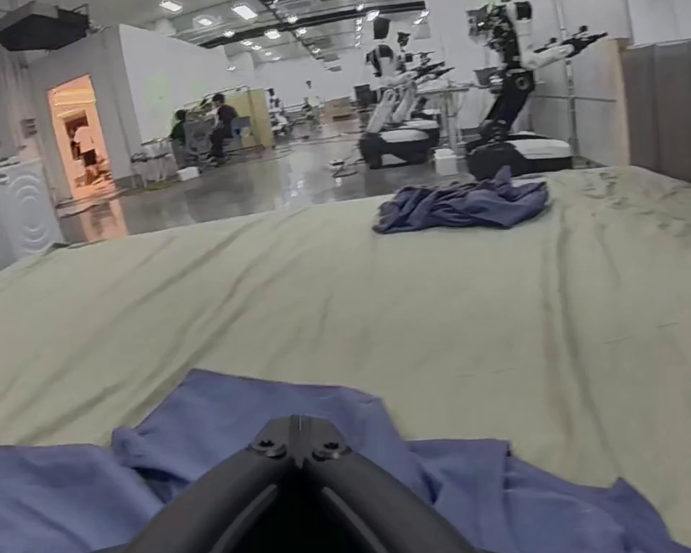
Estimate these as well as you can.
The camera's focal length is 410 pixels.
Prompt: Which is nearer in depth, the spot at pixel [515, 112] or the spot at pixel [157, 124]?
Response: the spot at pixel [515, 112]

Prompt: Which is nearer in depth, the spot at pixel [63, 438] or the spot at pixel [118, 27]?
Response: the spot at pixel [63, 438]

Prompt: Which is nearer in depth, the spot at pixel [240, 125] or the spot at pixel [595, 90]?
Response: the spot at pixel [595, 90]

